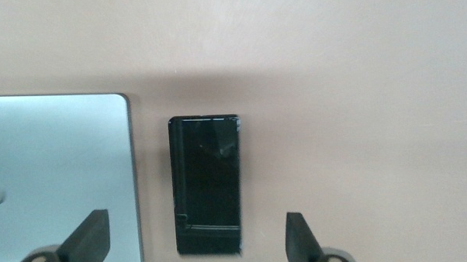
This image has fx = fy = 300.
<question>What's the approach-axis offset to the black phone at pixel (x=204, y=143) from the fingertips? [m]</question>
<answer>Roughly 0.133 m ahead of the tips.</answer>
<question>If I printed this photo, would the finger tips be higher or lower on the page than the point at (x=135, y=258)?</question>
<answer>In the photo, the finger tips appear higher than the point at (x=135, y=258).</answer>
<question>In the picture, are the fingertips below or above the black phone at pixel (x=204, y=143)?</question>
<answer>In the picture, the fingertips are below the black phone at pixel (x=204, y=143).</answer>
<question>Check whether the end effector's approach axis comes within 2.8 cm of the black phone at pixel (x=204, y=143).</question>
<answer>yes</answer>
